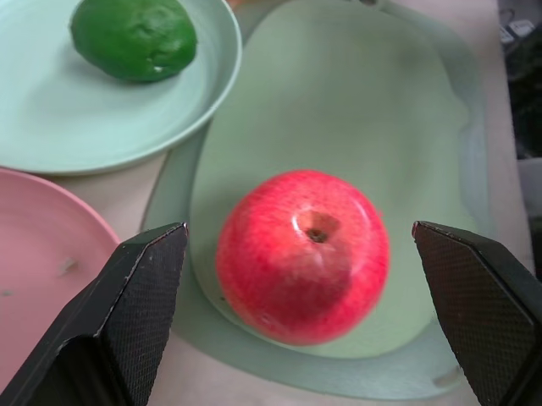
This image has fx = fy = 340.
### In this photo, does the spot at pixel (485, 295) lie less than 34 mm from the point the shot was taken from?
No

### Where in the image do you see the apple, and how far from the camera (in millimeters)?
(303, 254), 123 mm

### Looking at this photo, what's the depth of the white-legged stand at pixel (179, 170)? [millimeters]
I don't see any white-legged stand in this image.

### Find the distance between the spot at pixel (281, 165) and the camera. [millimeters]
About 213 mm from the camera.

